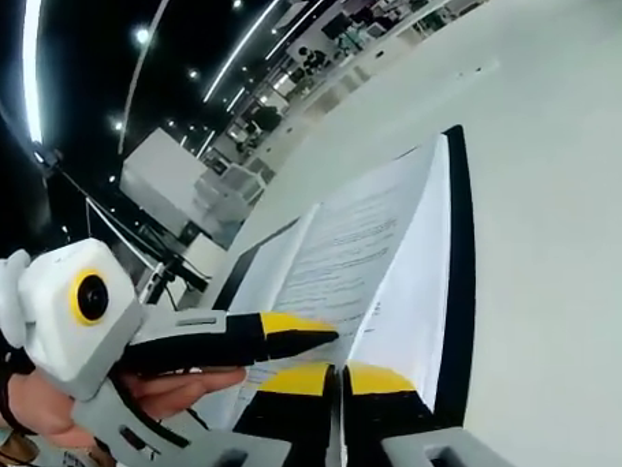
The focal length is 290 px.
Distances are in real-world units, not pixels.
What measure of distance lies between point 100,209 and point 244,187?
2.964 meters

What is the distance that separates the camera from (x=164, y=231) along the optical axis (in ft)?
15.001

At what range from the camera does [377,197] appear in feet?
0.882

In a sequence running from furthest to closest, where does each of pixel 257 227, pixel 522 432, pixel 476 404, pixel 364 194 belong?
pixel 257 227
pixel 364 194
pixel 476 404
pixel 522 432

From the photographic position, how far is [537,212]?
124 millimetres

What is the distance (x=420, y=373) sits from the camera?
11.8cm

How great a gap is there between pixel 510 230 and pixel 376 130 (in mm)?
346

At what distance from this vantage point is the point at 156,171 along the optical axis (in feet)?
13.597

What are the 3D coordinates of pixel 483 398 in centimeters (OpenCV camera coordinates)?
(7.2, 7.0, 9.2)

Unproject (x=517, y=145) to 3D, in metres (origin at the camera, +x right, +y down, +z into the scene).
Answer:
(0.149, -0.066, 0.165)

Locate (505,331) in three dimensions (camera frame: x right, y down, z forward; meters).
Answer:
(0.087, 0.044, 0.104)

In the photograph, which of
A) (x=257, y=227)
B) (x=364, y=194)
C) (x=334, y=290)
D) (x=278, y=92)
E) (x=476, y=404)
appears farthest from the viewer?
(x=278, y=92)

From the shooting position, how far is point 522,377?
8.3cm

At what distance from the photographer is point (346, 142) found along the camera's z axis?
1.739 feet

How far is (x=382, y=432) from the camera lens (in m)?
0.058

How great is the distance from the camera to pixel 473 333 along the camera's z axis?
0.117 m

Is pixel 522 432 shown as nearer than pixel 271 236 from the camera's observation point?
Yes

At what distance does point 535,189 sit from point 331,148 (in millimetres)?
498

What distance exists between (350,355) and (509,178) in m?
0.154

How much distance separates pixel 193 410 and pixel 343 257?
0.922 ft

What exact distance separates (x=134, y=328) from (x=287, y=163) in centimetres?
84.5

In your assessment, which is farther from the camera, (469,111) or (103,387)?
(469,111)
